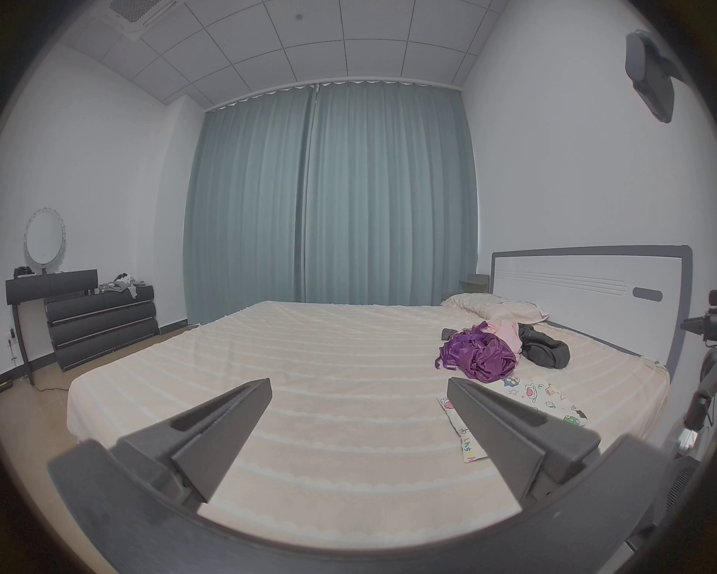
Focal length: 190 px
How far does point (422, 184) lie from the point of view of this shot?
1.68 metres

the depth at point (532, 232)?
1.00 metres

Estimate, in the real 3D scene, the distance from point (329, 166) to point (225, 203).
1.18 metres

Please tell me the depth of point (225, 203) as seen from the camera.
1.74 metres

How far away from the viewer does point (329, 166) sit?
1.68 metres

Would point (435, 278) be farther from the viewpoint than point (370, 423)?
yes

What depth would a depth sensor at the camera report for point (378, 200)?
1.71 metres

